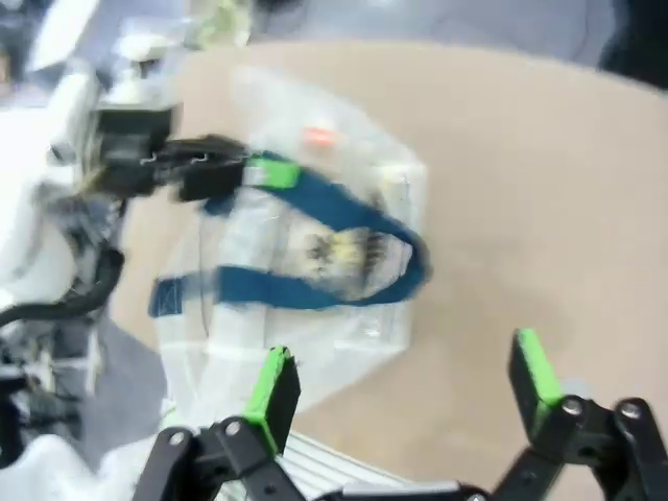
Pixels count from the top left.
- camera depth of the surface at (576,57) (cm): 119
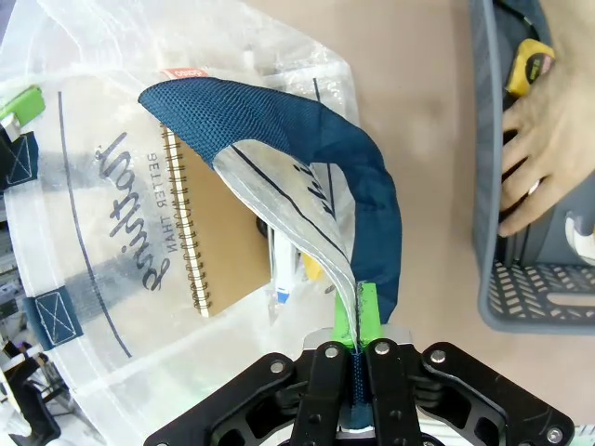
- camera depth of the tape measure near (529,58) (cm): 24
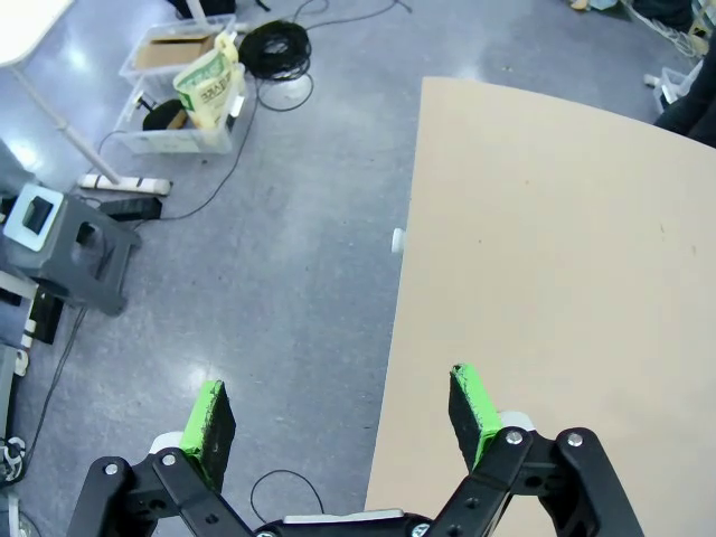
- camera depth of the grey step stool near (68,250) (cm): 114
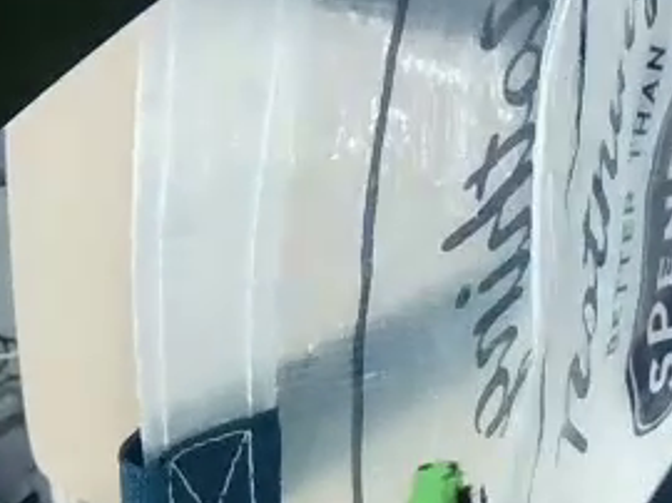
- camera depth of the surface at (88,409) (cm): 57
